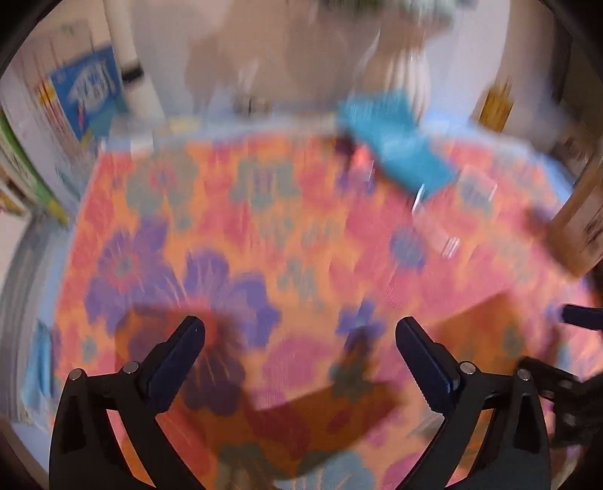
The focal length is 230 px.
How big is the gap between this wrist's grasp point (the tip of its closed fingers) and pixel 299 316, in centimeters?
1.1

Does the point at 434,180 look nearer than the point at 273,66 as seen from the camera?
Yes

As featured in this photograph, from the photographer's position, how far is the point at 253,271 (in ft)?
0.514

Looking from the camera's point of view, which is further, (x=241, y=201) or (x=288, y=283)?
(x=241, y=201)

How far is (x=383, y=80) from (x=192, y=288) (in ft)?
0.925

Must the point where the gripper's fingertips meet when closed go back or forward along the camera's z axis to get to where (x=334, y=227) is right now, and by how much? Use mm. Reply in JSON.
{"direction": "forward", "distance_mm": 45}

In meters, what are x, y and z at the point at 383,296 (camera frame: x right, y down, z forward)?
(0.056, 0.029, 0.145)

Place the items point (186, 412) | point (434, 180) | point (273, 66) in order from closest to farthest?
point (186, 412)
point (434, 180)
point (273, 66)

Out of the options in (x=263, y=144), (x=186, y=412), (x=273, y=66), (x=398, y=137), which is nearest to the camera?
(x=186, y=412)

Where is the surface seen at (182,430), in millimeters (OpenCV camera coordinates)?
(-73, 112, 98)

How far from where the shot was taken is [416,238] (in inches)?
6.56

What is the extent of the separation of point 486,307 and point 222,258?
207 millimetres

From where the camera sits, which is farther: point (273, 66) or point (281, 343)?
point (273, 66)

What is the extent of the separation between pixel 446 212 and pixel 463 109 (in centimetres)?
32.9

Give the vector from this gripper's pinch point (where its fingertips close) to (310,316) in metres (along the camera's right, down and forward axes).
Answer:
(0.007, 0.005, 0.010)

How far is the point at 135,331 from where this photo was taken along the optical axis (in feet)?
0.434

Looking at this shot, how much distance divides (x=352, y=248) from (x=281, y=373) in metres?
0.097

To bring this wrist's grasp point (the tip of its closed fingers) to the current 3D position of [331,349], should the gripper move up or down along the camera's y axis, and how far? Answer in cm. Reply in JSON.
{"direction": "down", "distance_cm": 2.3}

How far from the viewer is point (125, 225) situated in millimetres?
185

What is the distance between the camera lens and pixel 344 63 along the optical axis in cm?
26.0

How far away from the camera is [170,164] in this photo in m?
0.219

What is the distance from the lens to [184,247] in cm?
17.0

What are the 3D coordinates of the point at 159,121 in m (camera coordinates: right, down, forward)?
(-0.197, -0.184, 0.245)

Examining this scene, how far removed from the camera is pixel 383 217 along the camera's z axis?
0.586ft

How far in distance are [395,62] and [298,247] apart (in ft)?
0.761

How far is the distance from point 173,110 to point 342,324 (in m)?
0.405

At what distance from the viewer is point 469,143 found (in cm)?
24.6
